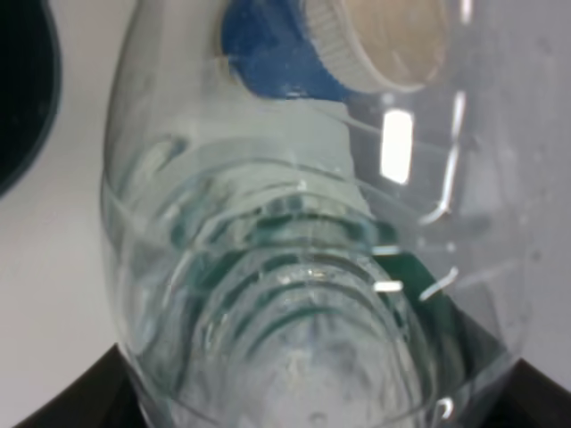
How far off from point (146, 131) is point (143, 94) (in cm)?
1.7

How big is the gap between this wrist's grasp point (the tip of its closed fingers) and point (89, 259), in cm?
13.6

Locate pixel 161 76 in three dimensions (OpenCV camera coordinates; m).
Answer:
(-0.056, -0.065, 0.250)

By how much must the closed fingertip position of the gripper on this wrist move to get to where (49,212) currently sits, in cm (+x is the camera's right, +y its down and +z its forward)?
(-9.7, -3.3, 9.5)

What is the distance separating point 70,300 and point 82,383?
123 mm

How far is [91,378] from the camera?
10.6 centimetres

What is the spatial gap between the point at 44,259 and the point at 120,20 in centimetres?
10.9

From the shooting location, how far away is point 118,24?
0.784 feet

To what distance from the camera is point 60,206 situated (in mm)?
218

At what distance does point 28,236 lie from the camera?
0.684 feet

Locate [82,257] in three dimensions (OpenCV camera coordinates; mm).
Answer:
(-83, 16, 223)

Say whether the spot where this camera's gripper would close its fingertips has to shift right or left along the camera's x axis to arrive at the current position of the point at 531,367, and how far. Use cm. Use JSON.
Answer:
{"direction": "right", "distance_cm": 4.2}

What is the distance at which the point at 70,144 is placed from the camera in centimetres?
22.2

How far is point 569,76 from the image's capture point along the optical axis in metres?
0.308

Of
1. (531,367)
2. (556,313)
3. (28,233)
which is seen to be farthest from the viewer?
(556,313)

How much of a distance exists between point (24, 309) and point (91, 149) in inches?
2.76

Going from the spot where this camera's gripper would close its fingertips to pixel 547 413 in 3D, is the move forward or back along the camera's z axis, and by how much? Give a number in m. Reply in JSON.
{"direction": "back", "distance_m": 0.025}

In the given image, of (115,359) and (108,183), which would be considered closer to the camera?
(115,359)

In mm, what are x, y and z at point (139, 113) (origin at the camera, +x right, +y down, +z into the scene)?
(-65, -47, 244)

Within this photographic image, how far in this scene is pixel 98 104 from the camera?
23.2cm

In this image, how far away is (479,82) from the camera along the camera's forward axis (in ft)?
0.982

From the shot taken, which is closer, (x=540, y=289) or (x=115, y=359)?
(x=115, y=359)

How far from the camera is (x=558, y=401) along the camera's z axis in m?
0.091

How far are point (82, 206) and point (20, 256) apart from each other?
1.24 inches

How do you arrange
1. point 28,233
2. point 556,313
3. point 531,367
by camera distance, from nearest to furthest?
point 531,367
point 28,233
point 556,313

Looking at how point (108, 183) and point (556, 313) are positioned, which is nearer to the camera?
point (108, 183)
